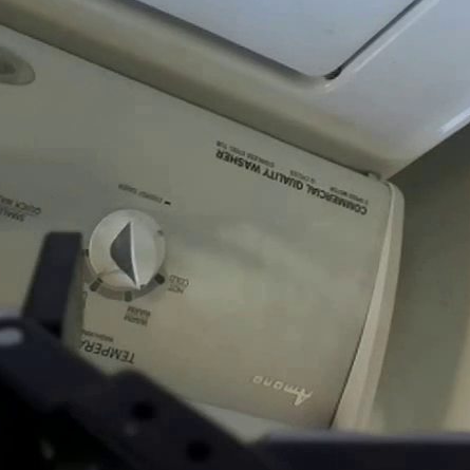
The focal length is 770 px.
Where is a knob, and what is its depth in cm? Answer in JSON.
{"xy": [123, 243], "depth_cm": 37.5}
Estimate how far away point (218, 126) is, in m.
0.413
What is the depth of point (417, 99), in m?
0.430
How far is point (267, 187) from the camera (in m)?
0.421
